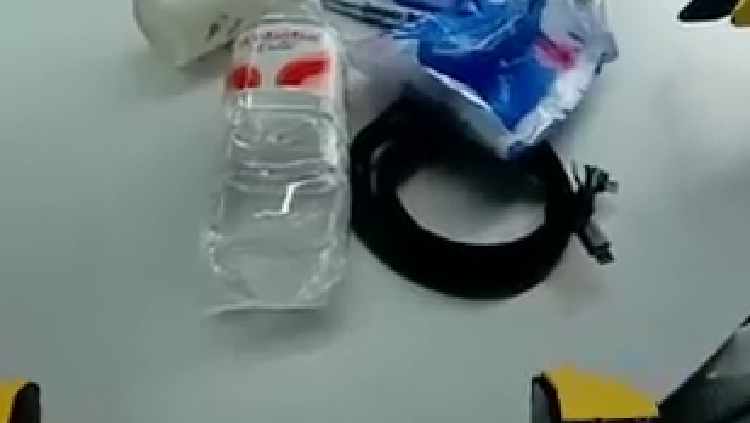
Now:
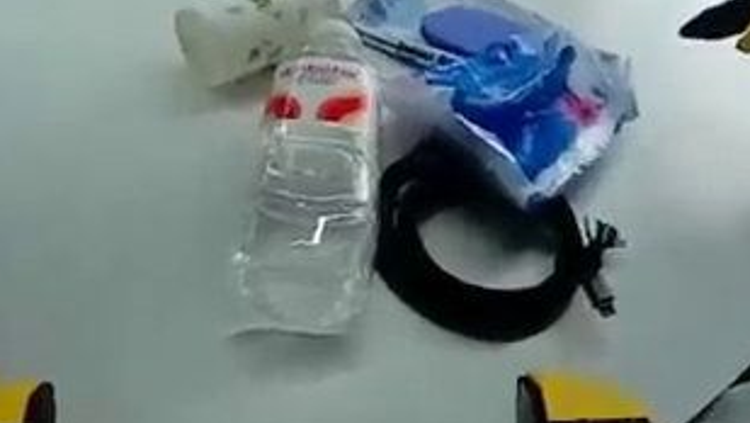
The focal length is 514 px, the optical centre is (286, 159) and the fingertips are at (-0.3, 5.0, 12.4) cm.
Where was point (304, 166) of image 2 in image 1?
[267, 134]
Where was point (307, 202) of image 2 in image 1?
[271, 170]
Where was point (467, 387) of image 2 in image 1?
[460, 350]
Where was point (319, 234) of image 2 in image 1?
[288, 202]
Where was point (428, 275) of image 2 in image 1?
[411, 237]
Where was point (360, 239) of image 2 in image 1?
[334, 205]
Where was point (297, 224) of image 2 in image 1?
[265, 195]
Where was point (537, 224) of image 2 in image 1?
[522, 174]
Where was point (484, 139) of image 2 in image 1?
[457, 90]
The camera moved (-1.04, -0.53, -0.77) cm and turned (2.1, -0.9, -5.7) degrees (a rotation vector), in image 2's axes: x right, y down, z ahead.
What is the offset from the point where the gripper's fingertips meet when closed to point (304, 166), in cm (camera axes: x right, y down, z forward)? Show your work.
Same point in image 1: (267, 134)
Lens distortion: small
With the camera's turn undone = (267, 134) rotated by (-2.1, 0.9, 5.7) degrees = (277, 151)
Parallax in x = 277 - 304 = -27 px
Pixels from centre = 277 - 286 = -9 px
Depth = (focal length * move right - pixels from centre * move ahead) / parallax = (514 * (-1.04) - (-9) * (-0.77)) / (-27) = (-534.56 - 6.93) / (-27) = -541.49 / (-27) = 20.1 cm
Right of the camera = (x - centre x) * depth / focal length = (304 - 286) * 20.1 / 514 = 0.7 cm
Down from the camera = (y - centre y) * depth / focal length = (166 - 159) * 20.1 / 514 = 0.3 cm
Offset = (right, down, depth) - fingertips = (0.7, 0.3, 20.1) - (-0.3, 5.0, 12.4) = (1.0, -4.7, 7.7) cm
Would closing now pinch that exact spot? no
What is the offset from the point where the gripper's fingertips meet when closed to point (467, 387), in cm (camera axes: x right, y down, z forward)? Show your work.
Same point in image 1: (460, 350)
Lens distortion: too large to triangulate
Estimated depth ~ 17.9 cm
Right of the camera ~ 7.1 cm
Down from the camera ~ 9.0 cm
Offset = (right, down, depth) - fingertips = (7.1, 9.0, 17.9) - (-0.3, 5.0, 12.4) = (7.4, 4.0, 5.5) cm
Would closing now pinch that exact spot? no
